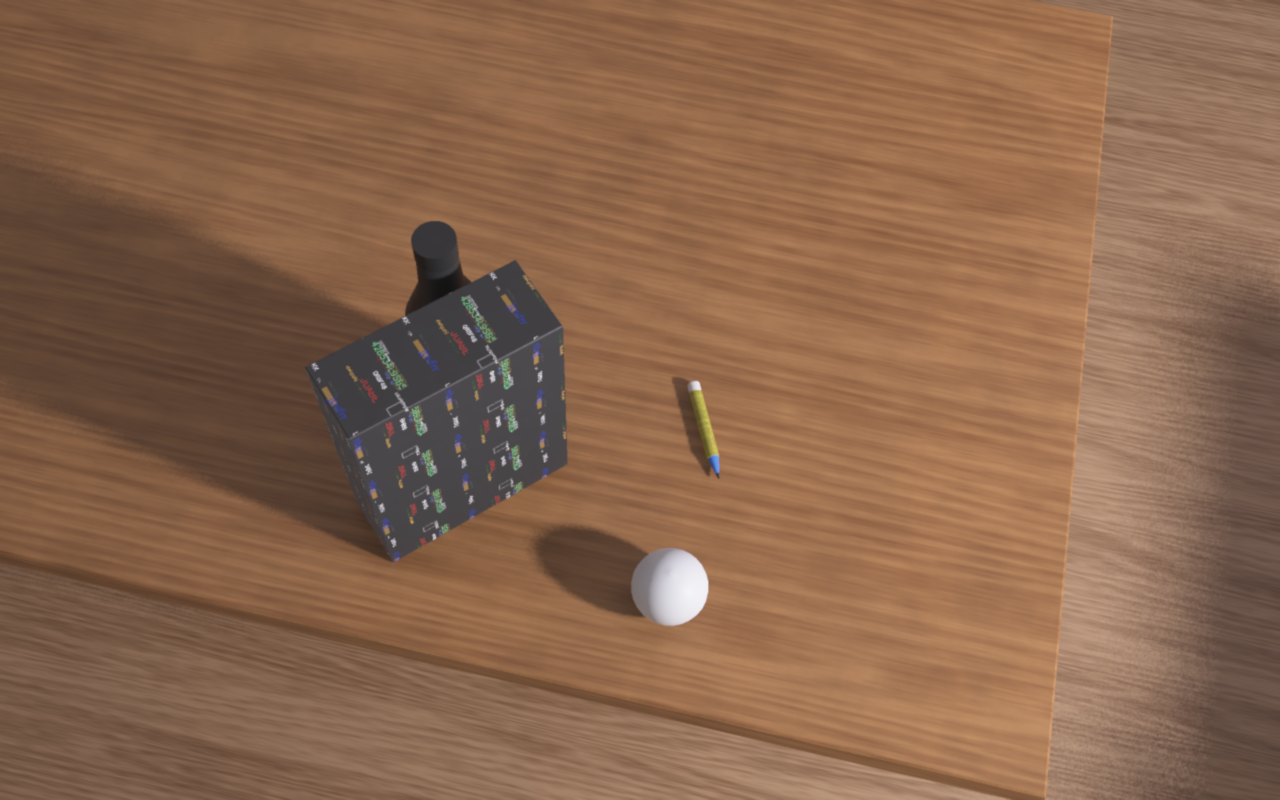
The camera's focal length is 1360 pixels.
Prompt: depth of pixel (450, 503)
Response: 39.8 inches.

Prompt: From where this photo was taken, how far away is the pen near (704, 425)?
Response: 42.9 inches.

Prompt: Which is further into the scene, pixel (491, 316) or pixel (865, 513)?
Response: Pixel (865, 513).

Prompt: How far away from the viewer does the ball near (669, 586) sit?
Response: 38.5 inches.

